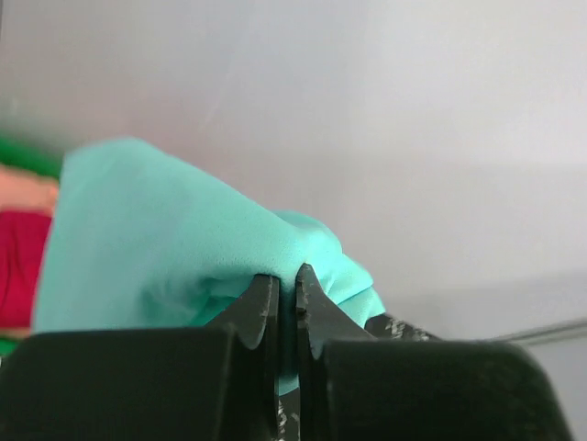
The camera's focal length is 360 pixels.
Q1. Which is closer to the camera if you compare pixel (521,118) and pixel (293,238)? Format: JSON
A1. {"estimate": "pixel (293,238)"}

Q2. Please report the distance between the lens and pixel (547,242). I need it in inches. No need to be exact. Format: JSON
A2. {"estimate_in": 24}

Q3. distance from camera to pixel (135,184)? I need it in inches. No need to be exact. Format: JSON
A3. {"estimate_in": 6}

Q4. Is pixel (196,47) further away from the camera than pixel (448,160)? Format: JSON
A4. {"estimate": false}

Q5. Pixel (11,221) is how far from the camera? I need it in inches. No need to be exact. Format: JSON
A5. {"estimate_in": 17}

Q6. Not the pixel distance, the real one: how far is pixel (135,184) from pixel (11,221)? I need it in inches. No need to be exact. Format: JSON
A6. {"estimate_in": 15}

